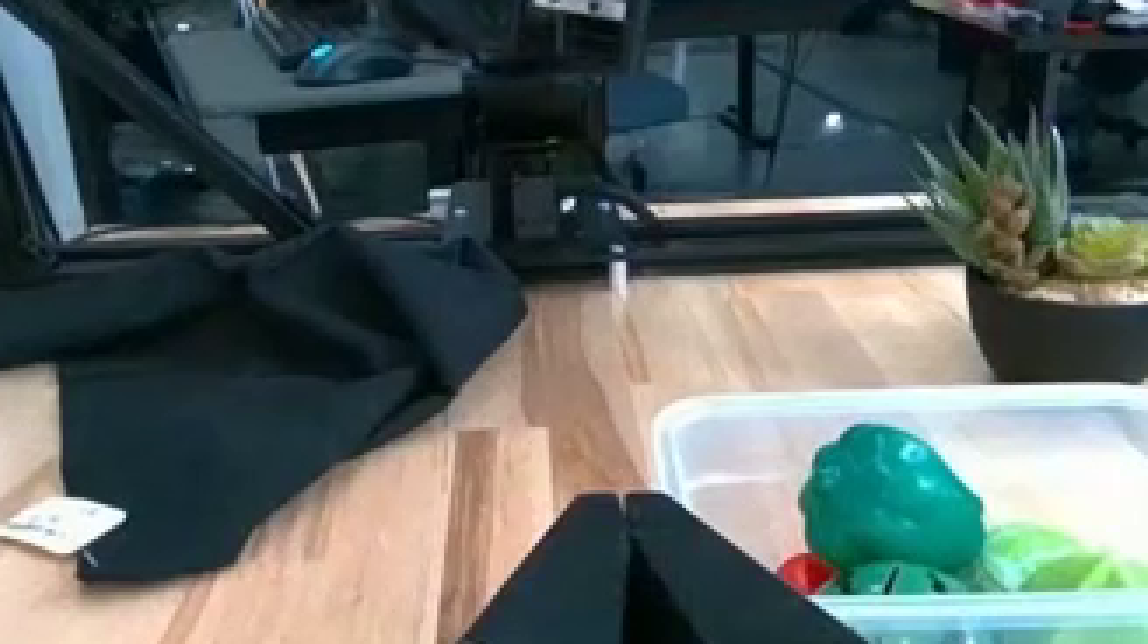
Prompt: If I poke the left side of the green toy pepper at (890, 505), as seen in the image, does it move closer to the small white tag at (64, 519)?
Response: no

Prompt: Would pushing the small white tag at (64, 519) away from the green toy pepper at (890, 505) send it rightward in this image?
Response: no

